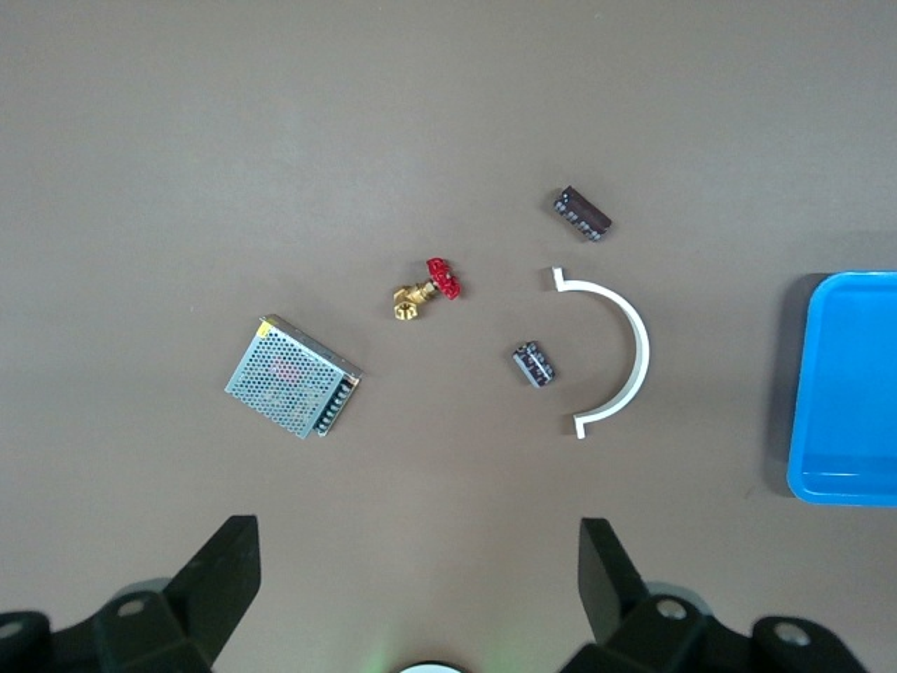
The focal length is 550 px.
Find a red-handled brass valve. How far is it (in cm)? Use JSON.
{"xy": [409, 297], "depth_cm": 60.4}
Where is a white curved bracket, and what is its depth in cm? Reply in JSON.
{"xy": [565, 286], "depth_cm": 59.5}
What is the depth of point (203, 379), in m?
0.669
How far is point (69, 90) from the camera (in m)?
0.615
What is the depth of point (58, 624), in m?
0.750
